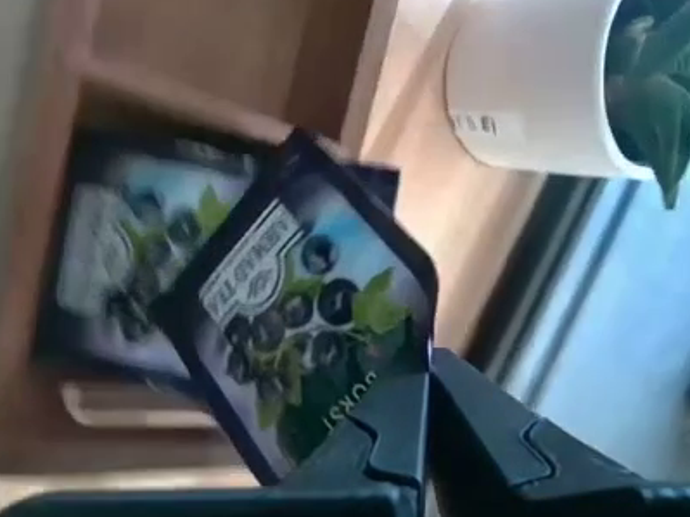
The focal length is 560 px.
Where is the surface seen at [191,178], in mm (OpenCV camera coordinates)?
(-38, -20, 141)

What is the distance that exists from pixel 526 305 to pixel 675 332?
2.169 m

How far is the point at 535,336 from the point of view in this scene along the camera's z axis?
0.260m

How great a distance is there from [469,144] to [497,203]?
3.6 cm

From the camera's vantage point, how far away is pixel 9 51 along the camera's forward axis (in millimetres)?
149

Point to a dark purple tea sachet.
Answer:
(301,308)

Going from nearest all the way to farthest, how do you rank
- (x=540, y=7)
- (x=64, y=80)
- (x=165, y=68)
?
1. (x=64, y=80)
2. (x=165, y=68)
3. (x=540, y=7)

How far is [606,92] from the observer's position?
0.185 meters

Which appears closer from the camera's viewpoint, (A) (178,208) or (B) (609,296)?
(A) (178,208)

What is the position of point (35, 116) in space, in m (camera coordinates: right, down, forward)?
(-0.083, -0.038, 0.154)

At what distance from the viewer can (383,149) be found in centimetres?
21.7

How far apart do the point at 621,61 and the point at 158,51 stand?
0.482 ft

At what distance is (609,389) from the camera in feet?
6.137

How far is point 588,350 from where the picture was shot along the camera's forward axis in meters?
1.765

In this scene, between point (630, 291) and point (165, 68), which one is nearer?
point (165, 68)

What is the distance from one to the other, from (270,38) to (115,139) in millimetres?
69

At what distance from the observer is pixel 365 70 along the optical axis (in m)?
0.156

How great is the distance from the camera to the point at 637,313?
1.883m
